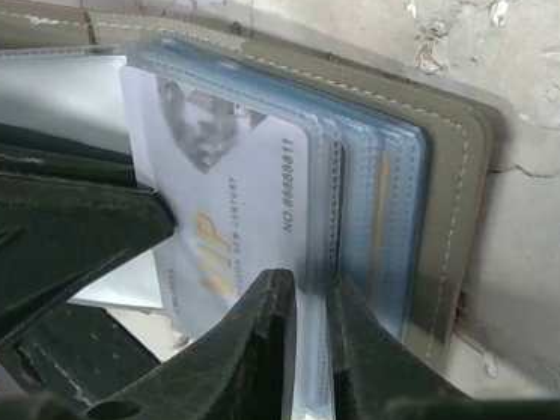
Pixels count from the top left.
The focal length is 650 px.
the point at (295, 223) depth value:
6 in
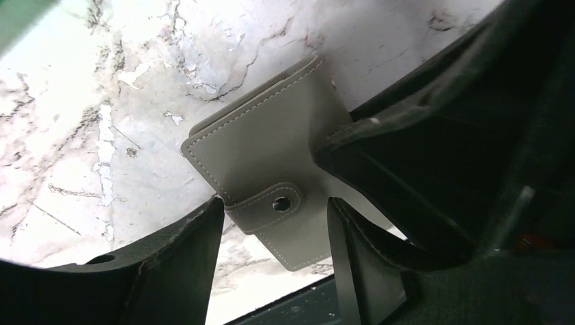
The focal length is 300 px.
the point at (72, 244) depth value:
7 in
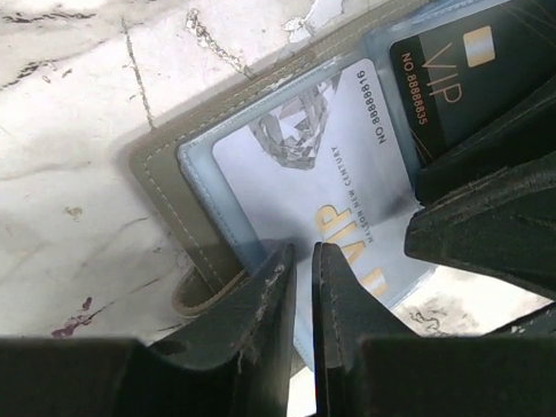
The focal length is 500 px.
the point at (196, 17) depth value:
5 in
